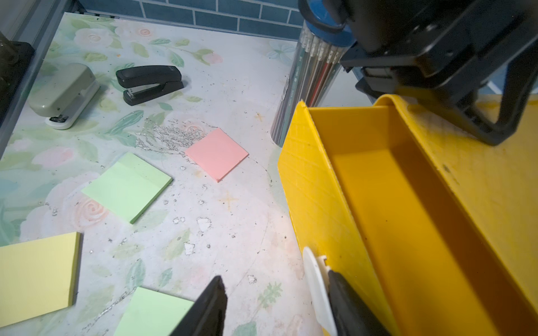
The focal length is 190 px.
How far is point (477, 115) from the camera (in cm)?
11.3
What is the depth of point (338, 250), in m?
0.111
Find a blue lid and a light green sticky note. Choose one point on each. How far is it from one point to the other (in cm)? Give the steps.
Blue lid: at (342, 39), depth ≈ 21.2 cm
Light green sticky note: at (129, 186), depth ≈ 27.4 cm
Gap in the image plane ≈ 32.7 cm
Depth gap = 27.4 - 21.2 = 6.2 cm
Straight-line distance = sqrt(gap in the image plane^2 + depth gap^2) = sqrt(32.7^2 + 6.2^2) = 33.3 cm
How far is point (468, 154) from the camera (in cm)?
11.8
